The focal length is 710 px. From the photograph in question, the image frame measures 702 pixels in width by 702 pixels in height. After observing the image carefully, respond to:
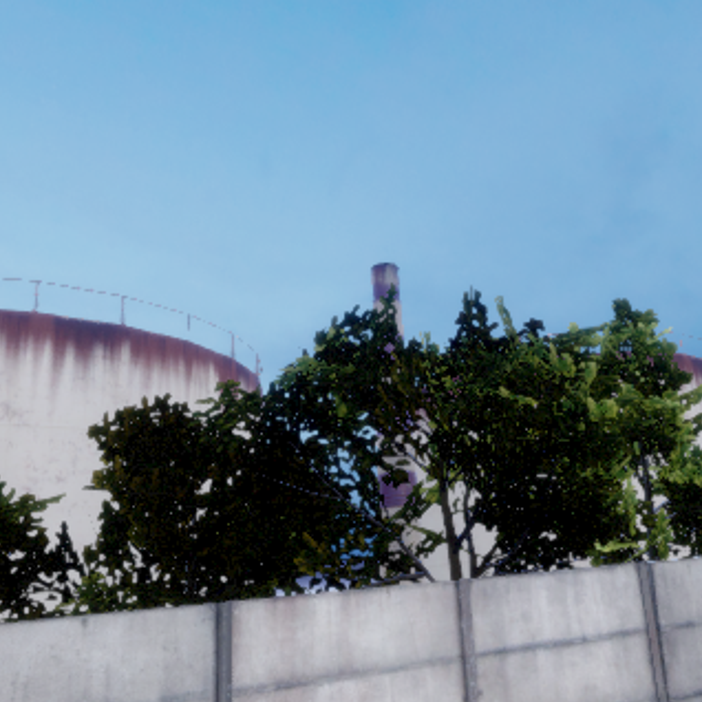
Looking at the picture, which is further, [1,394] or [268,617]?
[1,394]

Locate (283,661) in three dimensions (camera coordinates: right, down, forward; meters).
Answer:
(-0.68, 3.52, 8.12)

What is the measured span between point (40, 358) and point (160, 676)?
221ft

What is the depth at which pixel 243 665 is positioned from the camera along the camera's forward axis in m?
8.01

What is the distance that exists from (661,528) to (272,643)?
1187 centimetres

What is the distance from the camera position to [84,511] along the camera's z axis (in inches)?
2674

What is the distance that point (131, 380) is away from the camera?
2909 inches

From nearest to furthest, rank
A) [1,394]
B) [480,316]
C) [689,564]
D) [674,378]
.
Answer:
1. [689,564]
2. [480,316]
3. [674,378]
4. [1,394]

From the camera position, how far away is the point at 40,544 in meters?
11.9

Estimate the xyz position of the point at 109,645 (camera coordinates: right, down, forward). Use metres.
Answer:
(-2.38, 3.07, 7.79)

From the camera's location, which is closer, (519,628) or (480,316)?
(519,628)

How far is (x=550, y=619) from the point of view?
9.06m

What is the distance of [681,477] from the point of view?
17189mm

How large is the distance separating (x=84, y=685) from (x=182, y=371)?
71896 millimetres

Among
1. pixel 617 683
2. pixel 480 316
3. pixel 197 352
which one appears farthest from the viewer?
pixel 197 352

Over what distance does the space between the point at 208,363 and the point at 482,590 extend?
74666 millimetres

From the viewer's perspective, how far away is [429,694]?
837cm

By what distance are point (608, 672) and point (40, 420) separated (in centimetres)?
6664

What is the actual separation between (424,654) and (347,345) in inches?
266

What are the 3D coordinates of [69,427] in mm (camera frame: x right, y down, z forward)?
(-24315, 7167, 69536)

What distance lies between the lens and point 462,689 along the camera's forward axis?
27.8 ft

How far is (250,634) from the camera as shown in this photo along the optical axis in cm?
813

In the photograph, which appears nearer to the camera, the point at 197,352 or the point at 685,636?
the point at 685,636
